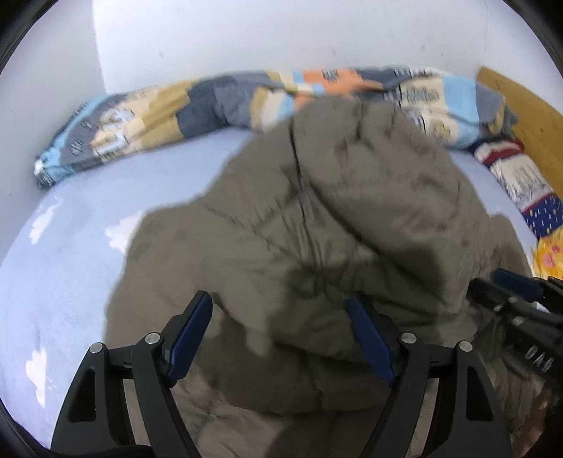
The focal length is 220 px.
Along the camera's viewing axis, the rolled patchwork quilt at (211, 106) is 0.419 meters out.
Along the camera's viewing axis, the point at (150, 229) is 0.187 meters out.
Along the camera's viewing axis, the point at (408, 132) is 0.129 meters out.
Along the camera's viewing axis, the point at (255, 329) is 0.115 meters out.
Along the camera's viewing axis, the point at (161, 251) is 0.165 meters out.
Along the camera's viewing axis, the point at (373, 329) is 0.073 meters out.
